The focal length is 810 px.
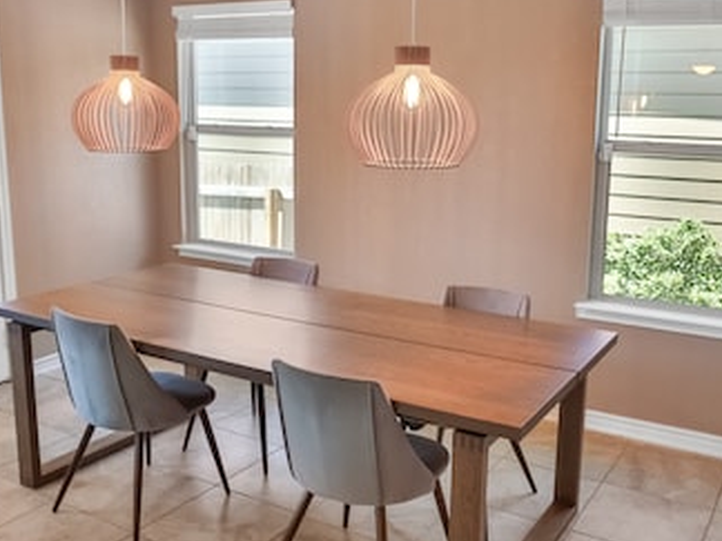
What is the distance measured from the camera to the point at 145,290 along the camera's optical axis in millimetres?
3444

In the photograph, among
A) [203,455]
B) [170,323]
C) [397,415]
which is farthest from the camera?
[203,455]

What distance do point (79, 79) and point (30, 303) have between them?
1855 millimetres

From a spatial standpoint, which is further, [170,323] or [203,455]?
[203,455]

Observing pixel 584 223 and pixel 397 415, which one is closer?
pixel 397 415

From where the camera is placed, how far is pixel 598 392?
12.7 feet

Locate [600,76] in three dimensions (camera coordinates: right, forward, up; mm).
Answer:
(1081, 3625, 876)

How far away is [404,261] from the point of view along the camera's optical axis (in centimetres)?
429

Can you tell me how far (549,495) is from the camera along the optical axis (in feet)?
10.7

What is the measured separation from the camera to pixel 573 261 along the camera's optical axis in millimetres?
3813

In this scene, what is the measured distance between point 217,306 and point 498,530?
4.48ft

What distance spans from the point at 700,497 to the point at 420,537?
1.19 meters

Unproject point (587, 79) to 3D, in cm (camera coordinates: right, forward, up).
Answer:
(103, 364, 87)

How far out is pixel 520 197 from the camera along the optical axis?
12.8 ft

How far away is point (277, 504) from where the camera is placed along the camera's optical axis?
10.5 ft

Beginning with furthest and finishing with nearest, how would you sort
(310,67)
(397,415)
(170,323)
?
(310,67)
(170,323)
(397,415)

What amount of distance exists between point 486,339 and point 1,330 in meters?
2.92

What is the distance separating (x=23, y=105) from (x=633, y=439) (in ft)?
11.7

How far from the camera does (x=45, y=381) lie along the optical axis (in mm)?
4540

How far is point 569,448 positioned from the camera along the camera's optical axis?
309cm

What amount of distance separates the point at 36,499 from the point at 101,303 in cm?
80

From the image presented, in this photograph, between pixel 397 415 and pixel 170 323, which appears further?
pixel 170 323

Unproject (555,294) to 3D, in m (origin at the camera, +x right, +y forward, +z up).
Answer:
(0.94, 3.89, -0.12)
